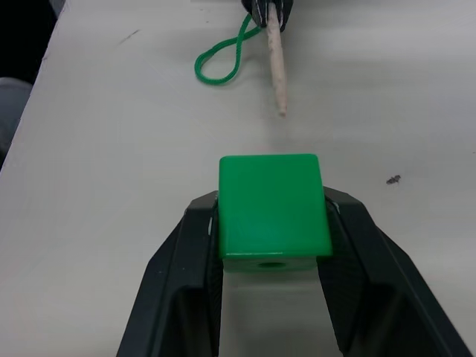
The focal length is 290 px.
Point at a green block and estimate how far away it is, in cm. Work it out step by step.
Pixel: (273, 213)
Endpoints: (219, 214), (326, 211)
Size in pixels = √((326 − 219)² + (214 − 211)²) = 107 px
Physical size ≈ 2.8 cm
Depth = focal length × physical size / size in pixels = 290 × 2.8 / 107 = 7.6 cm
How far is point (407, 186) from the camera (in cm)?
11.5
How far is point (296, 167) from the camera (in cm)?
8.0
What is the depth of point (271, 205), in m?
0.08
